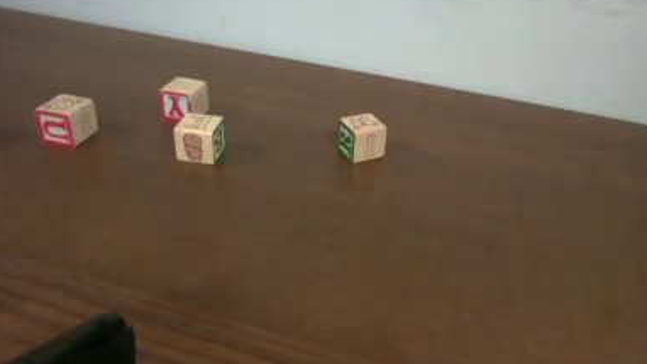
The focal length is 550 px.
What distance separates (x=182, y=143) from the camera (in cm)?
45.8

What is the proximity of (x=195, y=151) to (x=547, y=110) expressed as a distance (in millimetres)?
377

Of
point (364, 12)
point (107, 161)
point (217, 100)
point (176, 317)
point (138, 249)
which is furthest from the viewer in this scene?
point (364, 12)

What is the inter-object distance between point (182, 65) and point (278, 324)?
398 millimetres

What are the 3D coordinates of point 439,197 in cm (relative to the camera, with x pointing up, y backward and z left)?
(-1.2, -44.0, -9.5)

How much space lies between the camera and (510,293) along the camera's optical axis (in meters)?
0.351

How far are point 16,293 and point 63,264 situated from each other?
29mm

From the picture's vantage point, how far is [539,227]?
41.0cm

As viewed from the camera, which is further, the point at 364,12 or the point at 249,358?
the point at 364,12

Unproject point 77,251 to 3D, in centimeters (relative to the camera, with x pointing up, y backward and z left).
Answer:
(-4.3, -37.6, 15.5)

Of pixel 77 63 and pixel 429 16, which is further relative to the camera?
pixel 77 63

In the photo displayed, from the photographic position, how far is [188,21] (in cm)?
69.1

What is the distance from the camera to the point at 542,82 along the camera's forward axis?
0.584 meters

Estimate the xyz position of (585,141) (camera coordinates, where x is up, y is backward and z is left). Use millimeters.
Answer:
(41, -530, -267)

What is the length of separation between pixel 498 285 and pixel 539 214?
9.7cm

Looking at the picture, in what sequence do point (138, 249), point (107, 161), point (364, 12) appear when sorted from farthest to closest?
point (364, 12), point (107, 161), point (138, 249)

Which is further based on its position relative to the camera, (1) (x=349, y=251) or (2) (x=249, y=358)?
(1) (x=349, y=251)

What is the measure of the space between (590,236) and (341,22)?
0.368 metres

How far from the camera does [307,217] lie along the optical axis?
0.412 meters

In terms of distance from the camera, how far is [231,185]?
444mm

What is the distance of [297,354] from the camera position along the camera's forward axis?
31.1 centimetres

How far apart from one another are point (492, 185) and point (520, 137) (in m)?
0.103

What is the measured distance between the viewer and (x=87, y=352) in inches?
3.50
